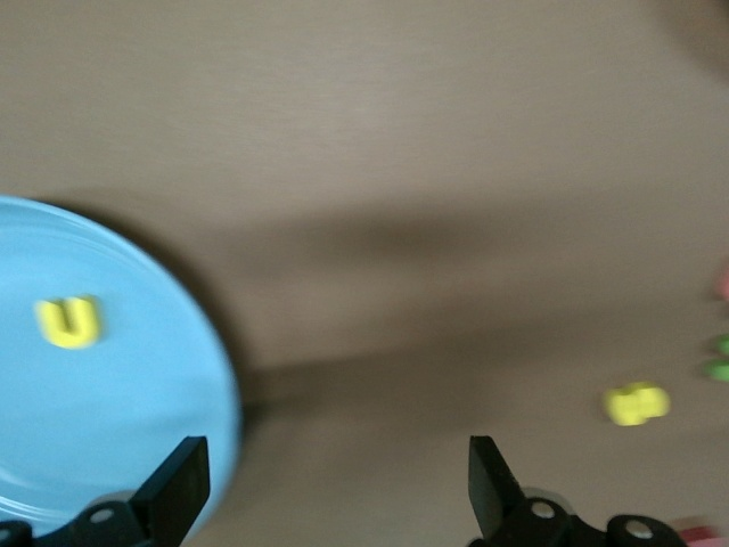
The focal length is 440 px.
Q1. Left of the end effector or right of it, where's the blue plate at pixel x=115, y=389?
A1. left

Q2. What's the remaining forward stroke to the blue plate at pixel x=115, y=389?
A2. 0.058 m

